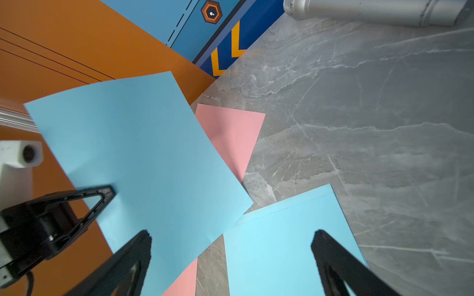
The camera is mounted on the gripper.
> Is the target, the curled blue sheet near (124, 135), left or right of where the fingers are?
Left.
> what's the forward distance to the pink paper near (231, 126) from the fingertips along the approach axis
Answer in centimeters. Round it. Don't use digits.
Thirty-one centimetres.
> What's the depth to the curled blue sheet near (124, 135) in centimeters? Round it. Don't use digits.
Twenty-six centimetres.
